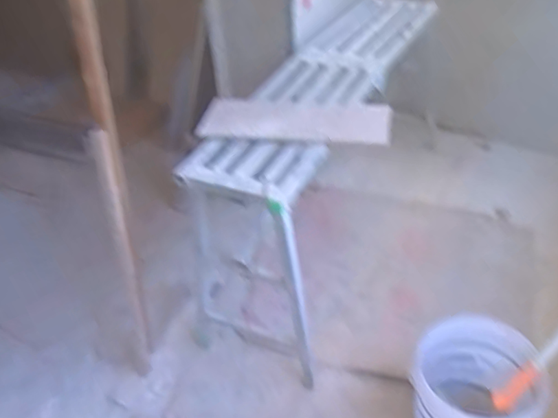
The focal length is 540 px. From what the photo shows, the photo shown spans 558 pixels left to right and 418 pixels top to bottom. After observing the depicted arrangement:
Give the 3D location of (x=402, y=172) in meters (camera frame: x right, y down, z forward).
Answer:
(0.504, -0.149, 2.186)

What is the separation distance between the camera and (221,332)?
1633 mm

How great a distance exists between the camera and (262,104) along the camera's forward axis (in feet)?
4.714

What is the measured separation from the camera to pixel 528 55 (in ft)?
6.789

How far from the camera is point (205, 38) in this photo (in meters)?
2.197

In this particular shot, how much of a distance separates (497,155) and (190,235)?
127.8 centimetres

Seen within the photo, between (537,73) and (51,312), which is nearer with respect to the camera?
(51,312)

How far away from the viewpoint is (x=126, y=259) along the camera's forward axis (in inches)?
55.13

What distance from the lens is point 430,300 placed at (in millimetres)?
1666

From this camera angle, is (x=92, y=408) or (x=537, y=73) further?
(x=537, y=73)

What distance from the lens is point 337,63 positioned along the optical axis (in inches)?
63.66

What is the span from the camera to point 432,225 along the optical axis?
195.7cm

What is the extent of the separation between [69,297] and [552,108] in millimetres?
1901

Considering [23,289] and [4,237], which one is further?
[4,237]

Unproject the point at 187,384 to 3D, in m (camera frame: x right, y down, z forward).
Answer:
(-0.253, 0.491, 1.526)

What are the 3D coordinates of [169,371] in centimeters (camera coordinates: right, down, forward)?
(-31.7, 47.3, 158.7)

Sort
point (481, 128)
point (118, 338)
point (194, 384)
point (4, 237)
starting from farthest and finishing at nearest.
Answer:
point (481, 128) > point (4, 237) > point (118, 338) > point (194, 384)

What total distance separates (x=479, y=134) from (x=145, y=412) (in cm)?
166.6

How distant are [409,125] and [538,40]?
58.7cm

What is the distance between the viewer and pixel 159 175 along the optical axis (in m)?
2.332

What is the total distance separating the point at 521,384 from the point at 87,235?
1485mm

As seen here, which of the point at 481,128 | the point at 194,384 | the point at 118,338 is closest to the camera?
the point at 194,384

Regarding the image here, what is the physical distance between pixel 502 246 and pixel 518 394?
0.743m
